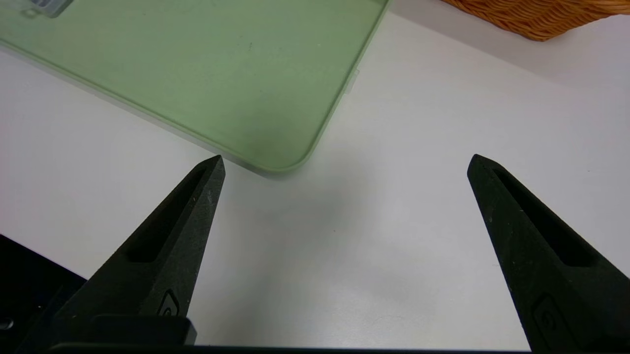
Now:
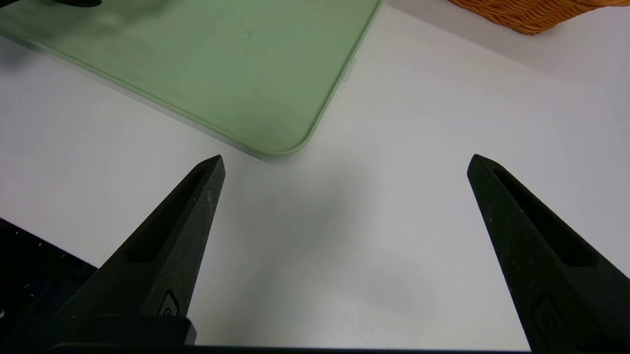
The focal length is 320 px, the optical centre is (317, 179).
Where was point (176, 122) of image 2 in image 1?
[176, 138]
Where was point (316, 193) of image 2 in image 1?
[318, 209]
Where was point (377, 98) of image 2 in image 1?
[381, 110]
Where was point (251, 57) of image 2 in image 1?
[251, 69]
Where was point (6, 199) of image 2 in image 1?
[8, 218]
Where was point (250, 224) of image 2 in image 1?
[251, 242]
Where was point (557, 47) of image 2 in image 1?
[568, 54]
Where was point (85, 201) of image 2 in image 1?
[86, 220]
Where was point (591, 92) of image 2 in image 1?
[604, 101]
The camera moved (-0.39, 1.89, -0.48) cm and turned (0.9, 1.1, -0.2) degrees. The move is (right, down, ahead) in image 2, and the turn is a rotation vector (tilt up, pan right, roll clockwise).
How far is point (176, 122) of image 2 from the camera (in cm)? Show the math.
Match in image 1: (176, 138)
Lens distortion: small
Without the rotation = (176, 138) rotated by (-0.9, -1.1, 0.2) degrees = (169, 142)
Parallax in y = 142 − 122 = 20 px
Pixels from centre = 142 − 179 = -37 px
Depth = (focal length × move down − pixels from centre × move ahead) / parallax = (320 × 1.89 − (-37) × (-0.48)) / 20 = (604.8 − 17.76) / 20 = 587.04 / 20 = 29.4 cm
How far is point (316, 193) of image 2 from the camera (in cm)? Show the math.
Match in image 1: (318, 209)
Lens distortion: small
Without the rotation = (318, 209) rotated by (-0.9, -1.1, 0.2) degrees = (312, 214)
Parallax in y = 214 − 193 = 21 px
Pixels from centre = 214 − 179 = 35 px
Depth = (focal length × move down − pixels from centre × move ahead) / parallax = (320 × 1.89 − 35 × (-0.48)) / 21 = (604.8 − (-16.8)) / 21 = 621.6 / 21 = 29.6 cm
